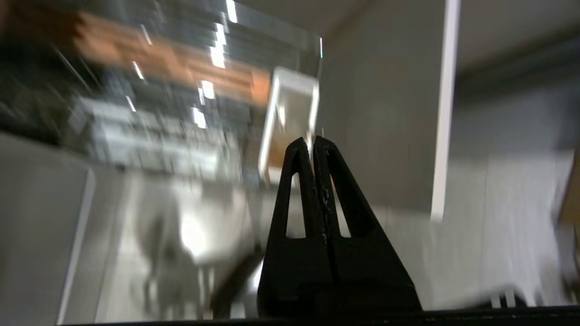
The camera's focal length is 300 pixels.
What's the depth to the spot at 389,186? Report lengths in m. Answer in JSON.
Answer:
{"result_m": 0.375}
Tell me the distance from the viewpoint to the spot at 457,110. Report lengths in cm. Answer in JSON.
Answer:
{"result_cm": 76.7}
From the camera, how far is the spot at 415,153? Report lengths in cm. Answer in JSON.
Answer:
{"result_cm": 34.4}
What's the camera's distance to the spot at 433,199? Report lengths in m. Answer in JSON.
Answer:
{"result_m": 0.311}
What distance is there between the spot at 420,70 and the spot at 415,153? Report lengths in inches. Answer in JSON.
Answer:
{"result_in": 4.2}
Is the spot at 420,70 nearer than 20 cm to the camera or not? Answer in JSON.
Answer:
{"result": false}
